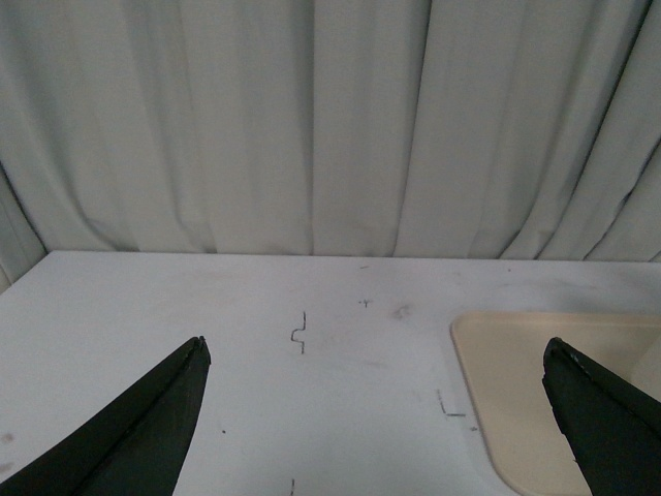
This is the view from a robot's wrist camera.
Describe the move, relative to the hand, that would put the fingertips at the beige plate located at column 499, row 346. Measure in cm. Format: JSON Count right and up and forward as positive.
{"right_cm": 17.9, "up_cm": -24.7, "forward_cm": 26.5}

